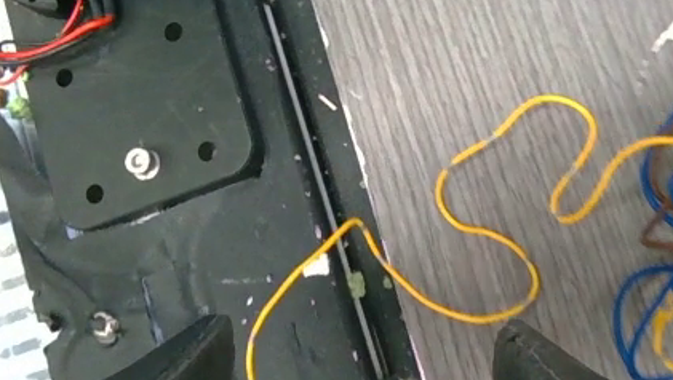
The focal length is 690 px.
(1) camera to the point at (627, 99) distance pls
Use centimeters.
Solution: roughly 19.4 cm
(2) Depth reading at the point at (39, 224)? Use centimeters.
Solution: roughly 23.1 cm
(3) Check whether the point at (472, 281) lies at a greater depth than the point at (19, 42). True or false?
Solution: false
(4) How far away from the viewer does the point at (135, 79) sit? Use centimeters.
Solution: roughly 22.6 cm
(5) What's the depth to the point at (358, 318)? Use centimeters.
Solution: roughly 20.7 cm
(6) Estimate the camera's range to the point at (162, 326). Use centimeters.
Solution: roughly 21.8 cm
